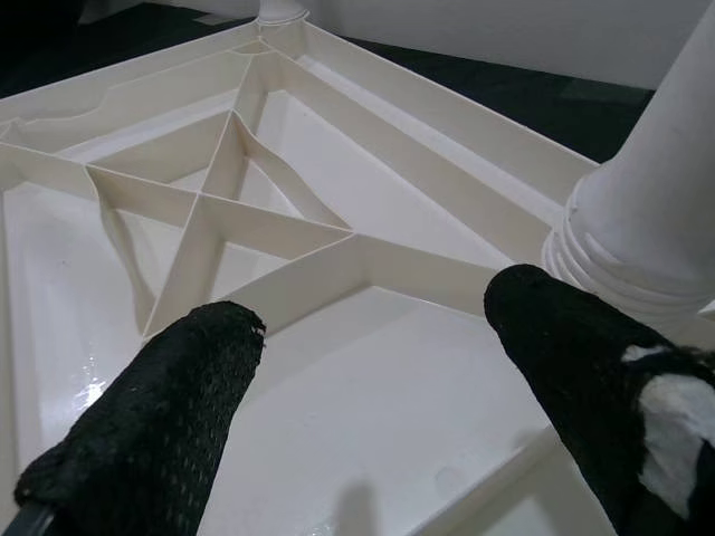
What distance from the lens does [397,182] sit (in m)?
0.278

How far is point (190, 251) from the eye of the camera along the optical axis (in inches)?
8.85

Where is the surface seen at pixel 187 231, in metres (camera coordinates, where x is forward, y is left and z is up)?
(0.224, 0.088, 0.017)

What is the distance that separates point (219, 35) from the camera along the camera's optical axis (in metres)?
0.416

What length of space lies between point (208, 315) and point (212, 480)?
0.028 metres

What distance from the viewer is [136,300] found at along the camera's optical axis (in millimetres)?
219

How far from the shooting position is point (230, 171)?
0.922 feet

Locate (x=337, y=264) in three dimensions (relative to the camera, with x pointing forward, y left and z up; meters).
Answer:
(0.212, 0.012, 0.001)

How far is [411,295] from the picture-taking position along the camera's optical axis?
22.2 centimetres

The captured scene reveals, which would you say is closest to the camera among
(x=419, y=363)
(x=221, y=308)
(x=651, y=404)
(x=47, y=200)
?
(x=651, y=404)

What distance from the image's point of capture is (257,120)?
34.3 cm

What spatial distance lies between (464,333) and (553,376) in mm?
125

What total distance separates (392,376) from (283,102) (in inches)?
10.19

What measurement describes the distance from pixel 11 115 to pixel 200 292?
0.282 metres

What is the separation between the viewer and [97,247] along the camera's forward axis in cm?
26.5

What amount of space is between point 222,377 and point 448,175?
201 millimetres

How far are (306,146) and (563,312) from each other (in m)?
0.266

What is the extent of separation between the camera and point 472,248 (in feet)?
0.773

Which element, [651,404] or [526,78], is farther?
[526,78]

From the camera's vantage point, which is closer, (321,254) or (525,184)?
(321,254)

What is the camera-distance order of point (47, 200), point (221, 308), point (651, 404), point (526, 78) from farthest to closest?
point (526, 78) > point (47, 200) > point (221, 308) > point (651, 404)

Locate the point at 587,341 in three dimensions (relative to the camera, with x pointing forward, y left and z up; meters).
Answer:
(0.069, -0.034, -0.011)

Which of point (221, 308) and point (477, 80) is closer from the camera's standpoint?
point (221, 308)
